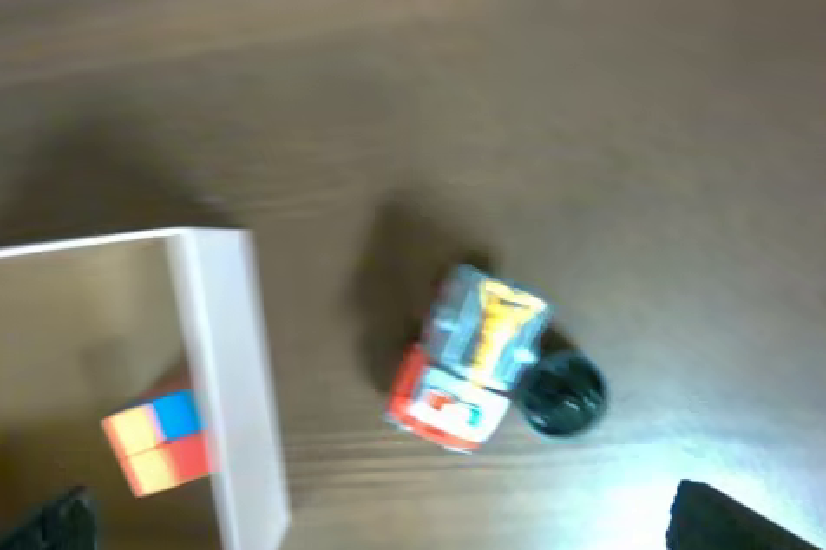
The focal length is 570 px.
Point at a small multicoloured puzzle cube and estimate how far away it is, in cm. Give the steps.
Location: (153, 432)
Endpoints: (145, 403), (174, 487)
Apparent size = sqrt((174 - 145)**2 + (487 - 403)**2) = 89 px
Real size ~ 4.9 cm
Distance = focal length * real size / apparent size = 570 * 4.9 / 89 = 31.4 cm
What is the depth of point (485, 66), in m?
0.319
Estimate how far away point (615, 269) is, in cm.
32.8
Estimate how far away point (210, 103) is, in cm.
33.2
